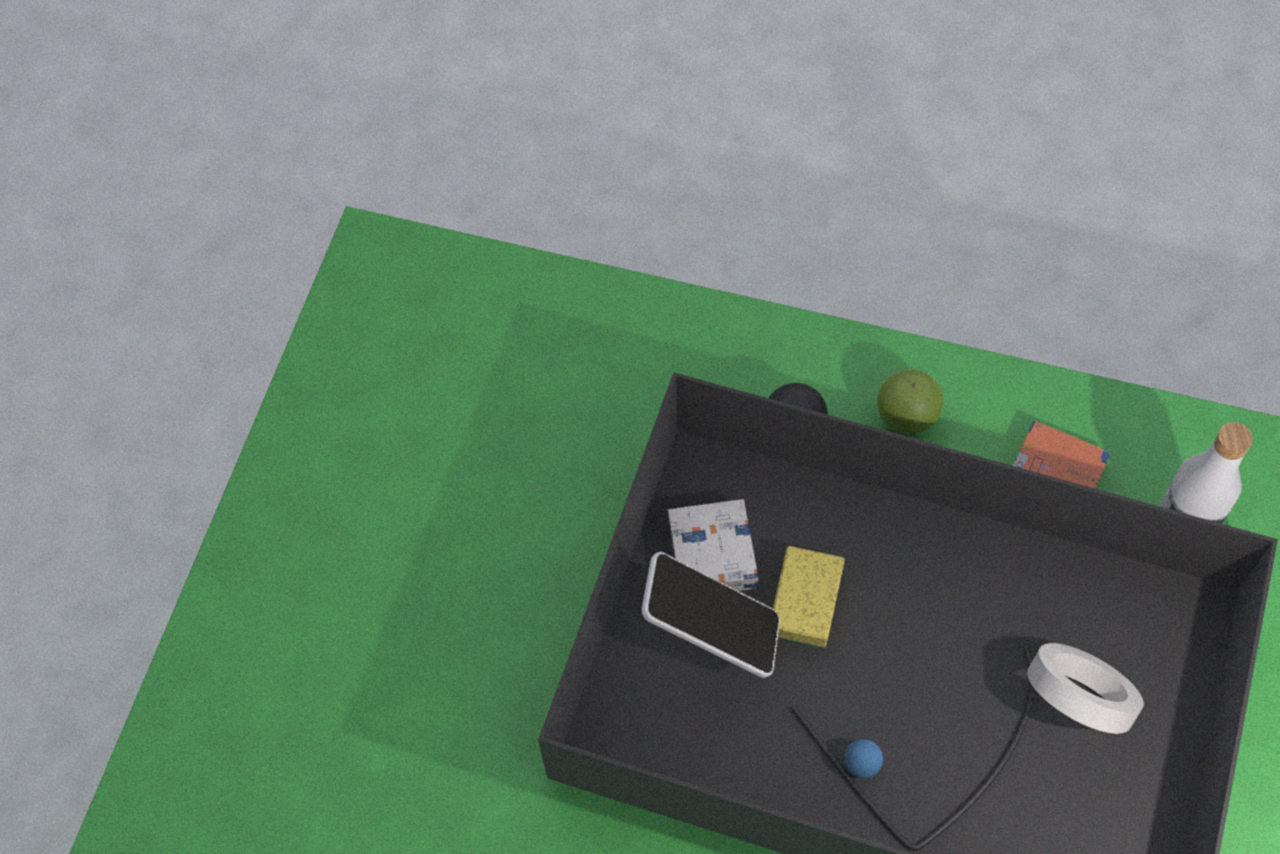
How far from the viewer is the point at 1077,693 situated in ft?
5.451

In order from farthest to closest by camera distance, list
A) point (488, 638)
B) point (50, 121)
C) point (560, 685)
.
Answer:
1. point (50, 121)
2. point (488, 638)
3. point (560, 685)

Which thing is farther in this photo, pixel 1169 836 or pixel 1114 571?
pixel 1114 571

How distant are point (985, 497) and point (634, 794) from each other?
1.519 feet

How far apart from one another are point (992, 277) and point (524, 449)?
1.057m

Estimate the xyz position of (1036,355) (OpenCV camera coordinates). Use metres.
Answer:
(0.579, -0.104, 2.634)

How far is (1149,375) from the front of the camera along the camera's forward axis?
261.4 centimetres

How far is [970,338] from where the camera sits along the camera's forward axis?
2650mm

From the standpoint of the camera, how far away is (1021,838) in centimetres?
169.5

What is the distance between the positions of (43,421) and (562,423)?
105.9 cm

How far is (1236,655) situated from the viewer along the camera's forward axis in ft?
5.656

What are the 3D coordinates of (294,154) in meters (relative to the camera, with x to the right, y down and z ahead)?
(-0.543, -0.428, 2.834)

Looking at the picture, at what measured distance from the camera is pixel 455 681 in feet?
5.853

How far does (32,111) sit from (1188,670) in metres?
2.021

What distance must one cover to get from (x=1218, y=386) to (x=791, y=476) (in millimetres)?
1000

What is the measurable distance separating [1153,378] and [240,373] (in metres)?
1.332

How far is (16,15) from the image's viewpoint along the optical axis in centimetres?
297.9

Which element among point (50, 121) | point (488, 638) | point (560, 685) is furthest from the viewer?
point (50, 121)

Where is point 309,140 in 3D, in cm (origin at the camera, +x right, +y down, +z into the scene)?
(-52.2, -45.2, 284.6)

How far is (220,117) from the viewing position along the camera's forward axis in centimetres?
287.1

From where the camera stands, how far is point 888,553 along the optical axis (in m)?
1.833

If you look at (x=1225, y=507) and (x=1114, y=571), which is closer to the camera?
(x=1225, y=507)
